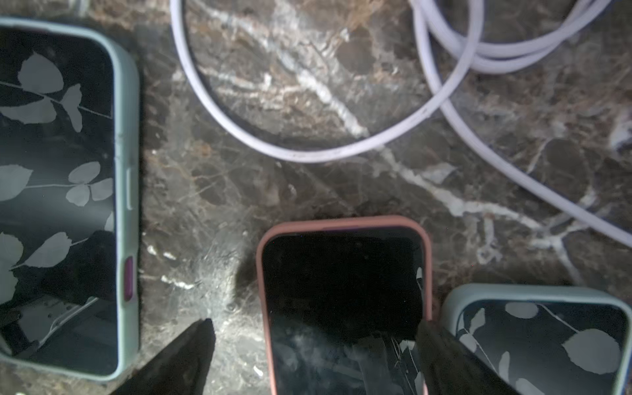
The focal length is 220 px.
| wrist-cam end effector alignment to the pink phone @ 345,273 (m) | right by 0.01, then up by 0.02 |
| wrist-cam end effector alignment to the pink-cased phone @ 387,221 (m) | right by 0.03, then up by 0.04 |
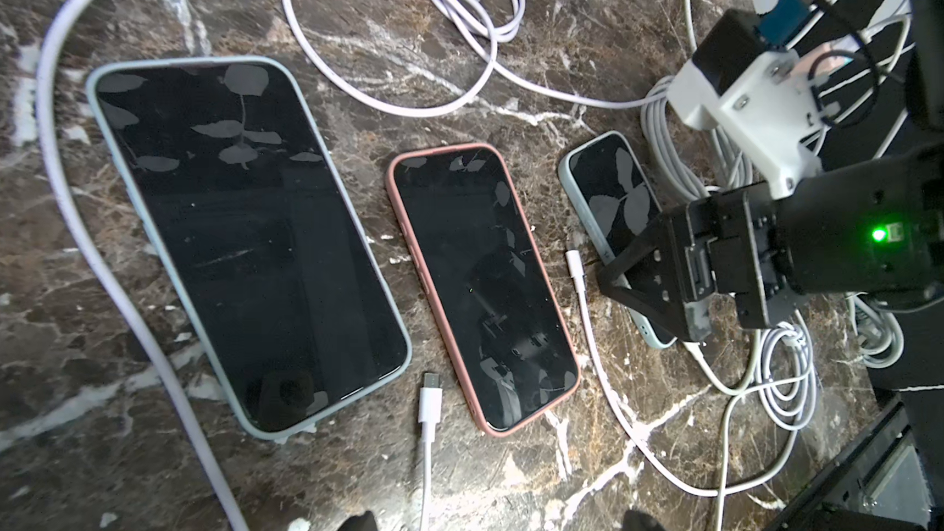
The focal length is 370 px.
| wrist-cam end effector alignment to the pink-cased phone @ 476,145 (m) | left by 0.01, then up by 0.08 |
